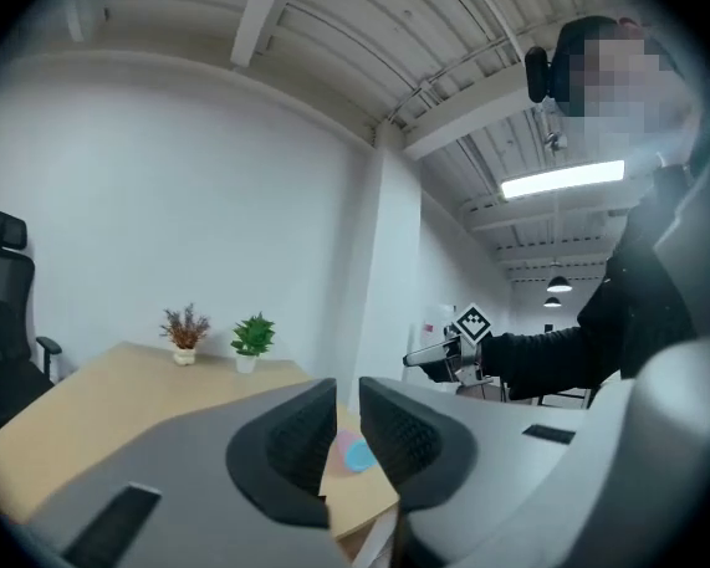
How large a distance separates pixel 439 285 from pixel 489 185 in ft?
6.724

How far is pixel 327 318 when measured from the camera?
178.3 centimetres

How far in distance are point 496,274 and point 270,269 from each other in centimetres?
604.4

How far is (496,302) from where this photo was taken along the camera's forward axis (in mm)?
4851

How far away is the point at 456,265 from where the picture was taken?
11.184 feet

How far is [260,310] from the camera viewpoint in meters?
1.402

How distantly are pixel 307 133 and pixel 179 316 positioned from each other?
208.1 centimetres

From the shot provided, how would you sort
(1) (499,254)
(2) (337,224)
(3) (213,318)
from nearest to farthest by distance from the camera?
1. (3) (213,318)
2. (2) (337,224)
3. (1) (499,254)

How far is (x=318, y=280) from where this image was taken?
1.742 meters

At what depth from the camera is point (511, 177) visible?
7.918 feet

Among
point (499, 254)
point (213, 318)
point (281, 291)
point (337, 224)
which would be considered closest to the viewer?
point (213, 318)

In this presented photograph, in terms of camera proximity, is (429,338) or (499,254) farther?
(499,254)

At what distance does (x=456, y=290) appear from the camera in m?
3.400

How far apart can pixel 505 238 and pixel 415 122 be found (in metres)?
3.983

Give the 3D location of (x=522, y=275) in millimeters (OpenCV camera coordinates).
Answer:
(5445, -300, 4943)

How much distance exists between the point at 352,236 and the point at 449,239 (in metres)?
2.226

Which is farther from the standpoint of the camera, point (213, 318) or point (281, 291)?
point (281, 291)

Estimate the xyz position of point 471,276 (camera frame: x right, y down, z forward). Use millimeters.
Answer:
(2614, -173, 3829)

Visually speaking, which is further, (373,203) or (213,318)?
(373,203)

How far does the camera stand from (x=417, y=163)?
7.456 ft

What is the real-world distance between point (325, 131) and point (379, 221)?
126.7 cm

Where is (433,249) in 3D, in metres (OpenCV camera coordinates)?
(1.291, -0.576, 2.947)

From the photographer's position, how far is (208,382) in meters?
0.729
